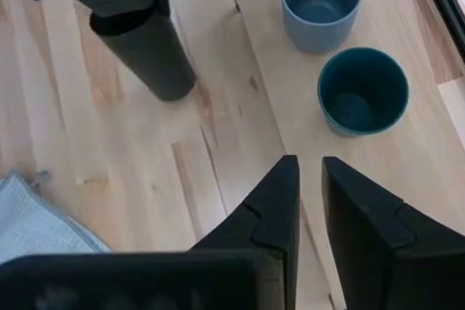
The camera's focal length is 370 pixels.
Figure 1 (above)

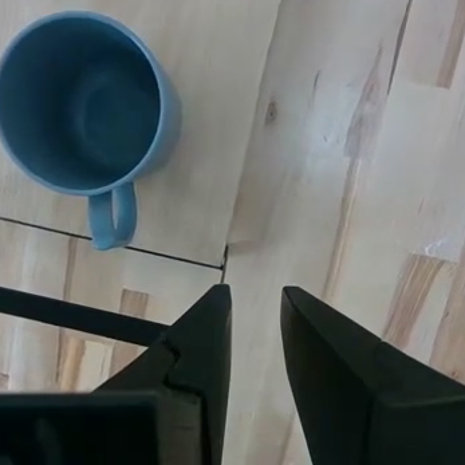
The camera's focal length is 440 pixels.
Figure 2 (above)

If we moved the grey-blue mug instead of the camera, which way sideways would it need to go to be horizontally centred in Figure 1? Left.
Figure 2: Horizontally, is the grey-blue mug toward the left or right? Left.
